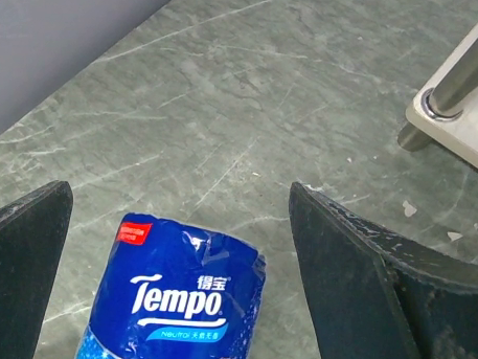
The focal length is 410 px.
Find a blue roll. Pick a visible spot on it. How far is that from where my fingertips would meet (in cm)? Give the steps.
Where the fingertips would meet: pixel (197, 193), depth: about 14.9 cm
Blue roll: pixel (178, 301), depth: about 23.5 cm
Ahead = object depth - fingertip depth = 23.5 - 14.9 = 8.6 cm
Right of the fingertips: about -1.1 cm
Down from the fingertips: about 7.3 cm
Distance = sqrt(ahead^2 + right^2 + down^2) = sqrt(8.6^2 + (-1.1)^2 + 7.3^2) = 11.3 cm
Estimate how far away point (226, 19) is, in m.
0.445
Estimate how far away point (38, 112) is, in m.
0.417
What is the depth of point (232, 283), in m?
0.246
